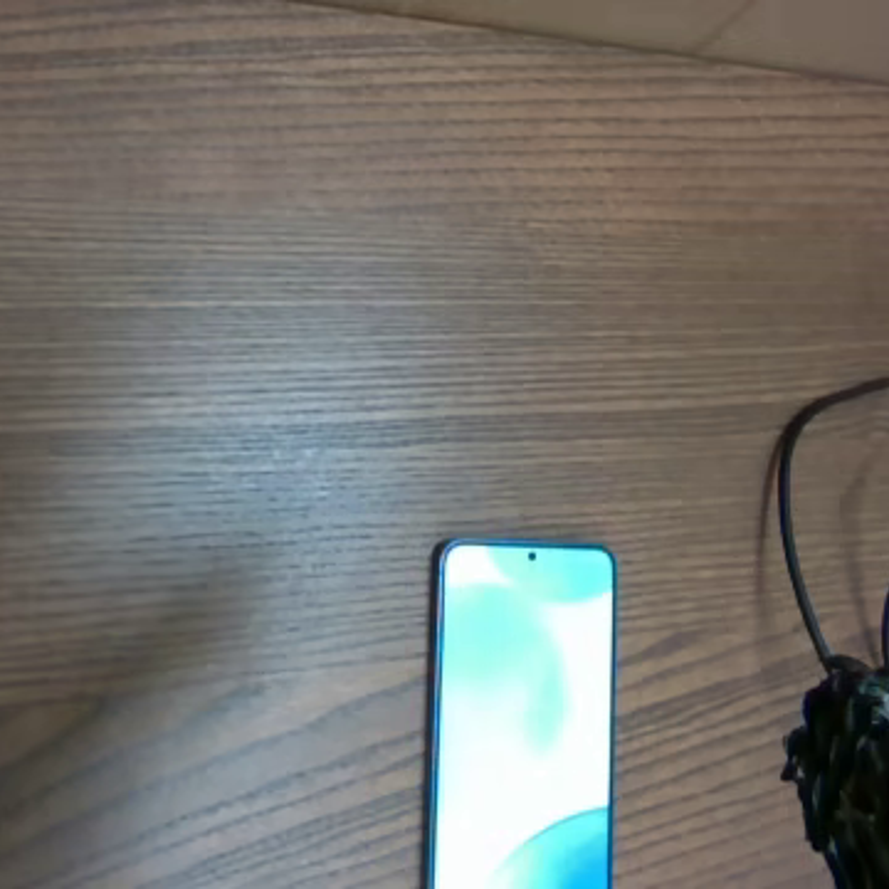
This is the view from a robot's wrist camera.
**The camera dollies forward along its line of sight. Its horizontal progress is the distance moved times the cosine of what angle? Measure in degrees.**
67

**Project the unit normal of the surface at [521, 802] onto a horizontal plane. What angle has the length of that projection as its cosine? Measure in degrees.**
89

